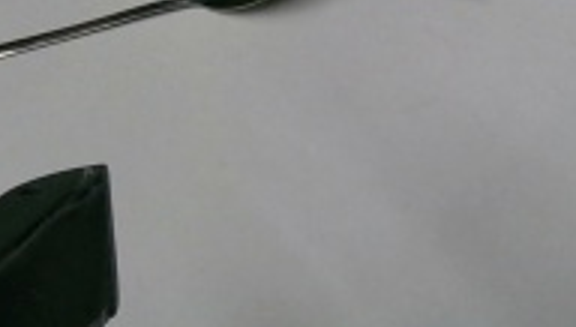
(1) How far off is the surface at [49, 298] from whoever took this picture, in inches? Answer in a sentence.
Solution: The estimated depth of the surface at [49, 298] from the camera is 2.9 in.
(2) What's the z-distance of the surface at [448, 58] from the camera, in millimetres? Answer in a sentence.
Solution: The range from the camera to the surface at [448, 58] is 196 mm.
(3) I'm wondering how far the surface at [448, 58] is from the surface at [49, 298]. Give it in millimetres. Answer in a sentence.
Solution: The Euclidean distance from the surface at [49, 298] to the surface at [448, 58] measures 151 mm.
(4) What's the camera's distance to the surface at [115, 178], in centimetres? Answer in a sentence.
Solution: The estimated depth of the surface at [115, 178] from the camera is 19.1 cm.
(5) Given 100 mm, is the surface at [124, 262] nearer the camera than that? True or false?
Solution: false
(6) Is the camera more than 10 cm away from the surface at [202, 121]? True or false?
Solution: true
